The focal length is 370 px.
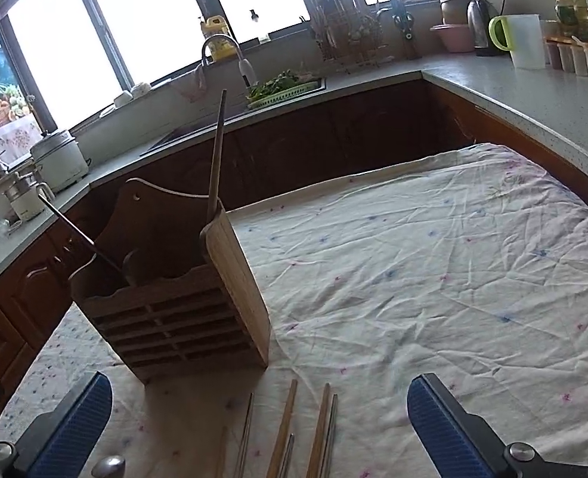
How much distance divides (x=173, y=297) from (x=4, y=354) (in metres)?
1.03

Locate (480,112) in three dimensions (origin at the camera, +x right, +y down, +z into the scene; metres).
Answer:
(0.420, -0.287, 0.714)

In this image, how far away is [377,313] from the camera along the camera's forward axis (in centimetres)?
33.1

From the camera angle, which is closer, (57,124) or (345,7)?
(345,7)

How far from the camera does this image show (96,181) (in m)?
1.42

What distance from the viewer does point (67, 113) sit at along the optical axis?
2000 millimetres

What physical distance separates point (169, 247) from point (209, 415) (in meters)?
0.15

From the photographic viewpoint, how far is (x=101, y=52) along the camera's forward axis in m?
1.81

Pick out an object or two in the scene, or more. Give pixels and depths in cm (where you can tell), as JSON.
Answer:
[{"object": "sink", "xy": [182, 131]}, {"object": "metal spoon", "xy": [107, 469], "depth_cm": 24.3}, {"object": "wooden utensil holder", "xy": [184, 302], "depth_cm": 28.1}]

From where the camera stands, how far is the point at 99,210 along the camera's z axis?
4.806 feet

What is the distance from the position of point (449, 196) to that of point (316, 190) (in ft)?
0.69

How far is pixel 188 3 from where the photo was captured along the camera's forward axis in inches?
65.75

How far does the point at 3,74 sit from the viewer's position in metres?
1.62

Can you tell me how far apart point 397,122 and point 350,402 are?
1147mm

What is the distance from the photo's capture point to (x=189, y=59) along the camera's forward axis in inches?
72.36

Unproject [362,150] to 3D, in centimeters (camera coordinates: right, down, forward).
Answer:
(25.1, -32.1, 128.9)

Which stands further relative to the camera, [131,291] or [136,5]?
[136,5]

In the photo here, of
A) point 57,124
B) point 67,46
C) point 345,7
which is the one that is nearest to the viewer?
point 345,7
